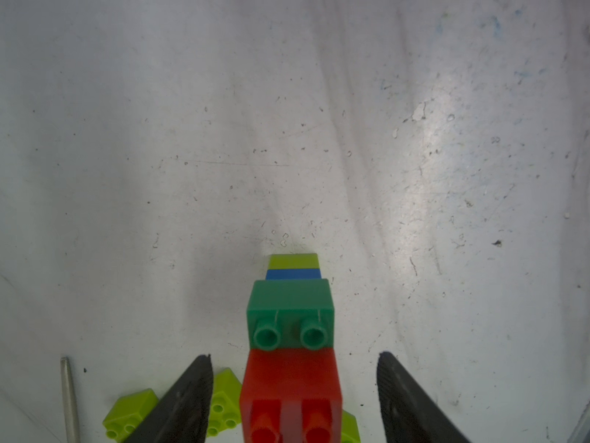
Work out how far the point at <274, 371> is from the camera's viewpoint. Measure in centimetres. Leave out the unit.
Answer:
8.0
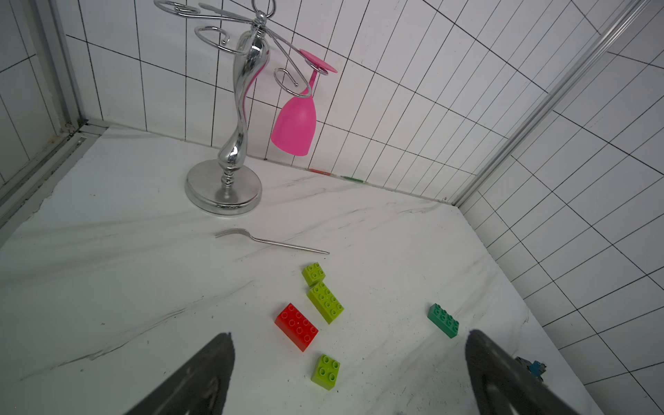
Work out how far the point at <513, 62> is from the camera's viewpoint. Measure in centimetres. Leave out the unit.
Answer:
63.1
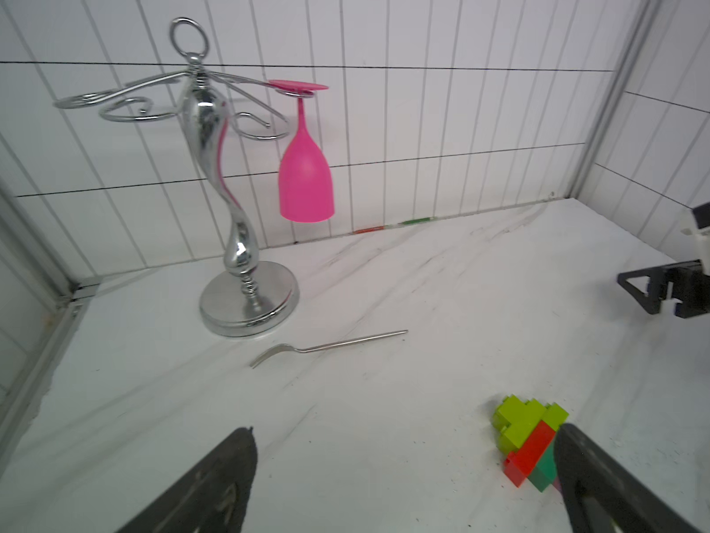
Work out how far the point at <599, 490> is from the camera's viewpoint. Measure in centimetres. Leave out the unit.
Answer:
6.2
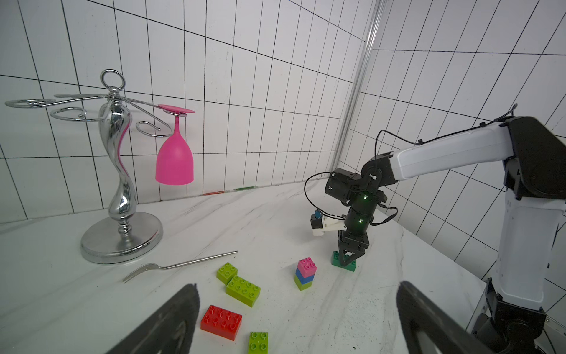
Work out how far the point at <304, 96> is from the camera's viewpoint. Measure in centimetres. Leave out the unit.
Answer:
80.7
